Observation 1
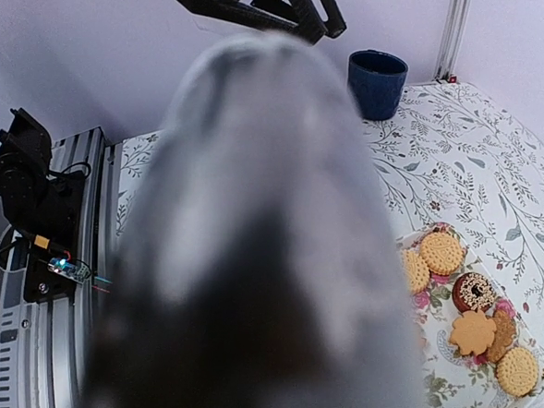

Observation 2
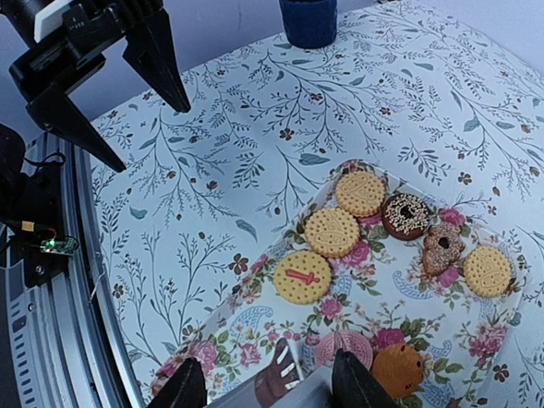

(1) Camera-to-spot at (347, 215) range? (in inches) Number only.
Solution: 10.9
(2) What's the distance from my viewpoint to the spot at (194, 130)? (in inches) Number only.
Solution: 15.3
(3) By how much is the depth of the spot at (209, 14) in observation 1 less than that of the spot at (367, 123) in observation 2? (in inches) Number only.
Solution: 7.6
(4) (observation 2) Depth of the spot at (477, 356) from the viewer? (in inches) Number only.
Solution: 7.8
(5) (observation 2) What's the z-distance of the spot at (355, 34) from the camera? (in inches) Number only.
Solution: 18.4
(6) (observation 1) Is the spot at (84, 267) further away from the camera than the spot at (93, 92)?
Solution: No
